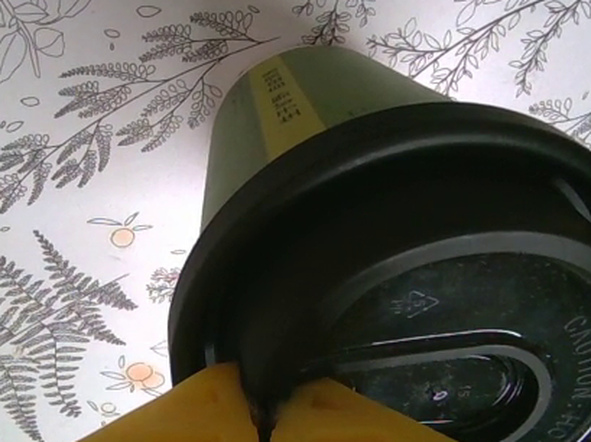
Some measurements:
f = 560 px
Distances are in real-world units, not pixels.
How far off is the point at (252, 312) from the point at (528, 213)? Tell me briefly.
Best guess: 1.6in.
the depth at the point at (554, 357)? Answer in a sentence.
It's 3.9in away.
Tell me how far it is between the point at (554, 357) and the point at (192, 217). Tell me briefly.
Close to 5.4in.
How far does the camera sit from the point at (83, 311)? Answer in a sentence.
The depth is 8.5in.
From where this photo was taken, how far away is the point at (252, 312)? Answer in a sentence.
It's about 3.3in away.
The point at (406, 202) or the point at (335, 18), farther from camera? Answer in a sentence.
That's the point at (335, 18).
